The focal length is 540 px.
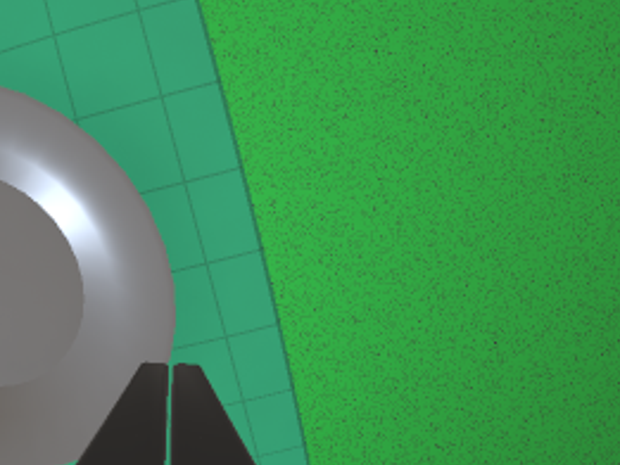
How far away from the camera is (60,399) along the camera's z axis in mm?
222

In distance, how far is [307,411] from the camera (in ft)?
4.27

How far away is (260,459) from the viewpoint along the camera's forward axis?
26.5 centimetres

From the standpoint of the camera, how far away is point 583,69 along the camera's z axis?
1226 mm

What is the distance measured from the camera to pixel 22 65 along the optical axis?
0.19m

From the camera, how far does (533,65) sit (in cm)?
119.0

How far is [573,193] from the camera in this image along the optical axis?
4.286 ft

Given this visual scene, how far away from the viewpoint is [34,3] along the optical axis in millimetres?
184

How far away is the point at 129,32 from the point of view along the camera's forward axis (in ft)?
0.64
